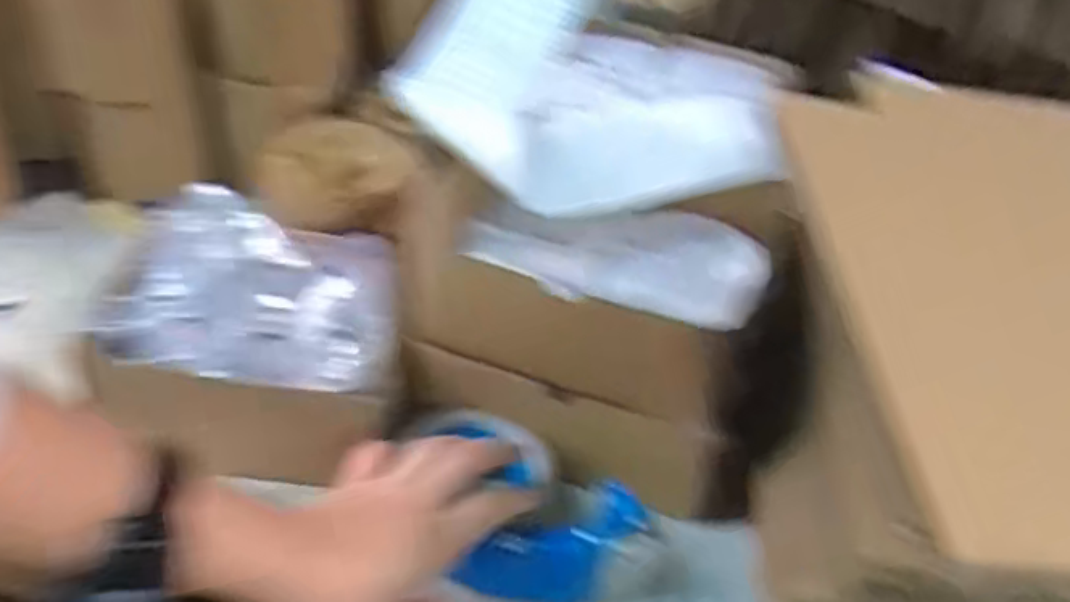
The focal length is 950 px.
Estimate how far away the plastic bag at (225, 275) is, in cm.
59.6
